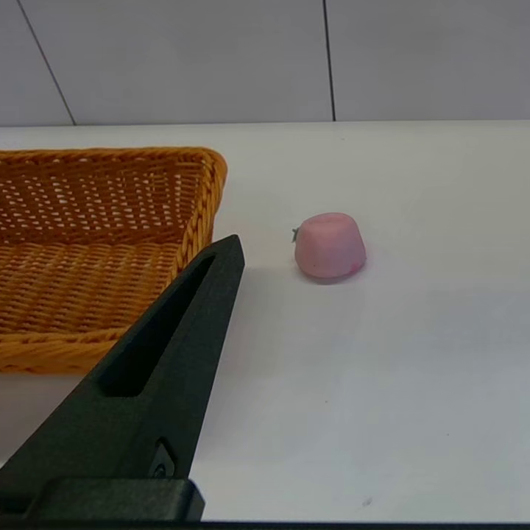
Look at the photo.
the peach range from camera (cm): 43
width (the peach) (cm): 6
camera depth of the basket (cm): 47
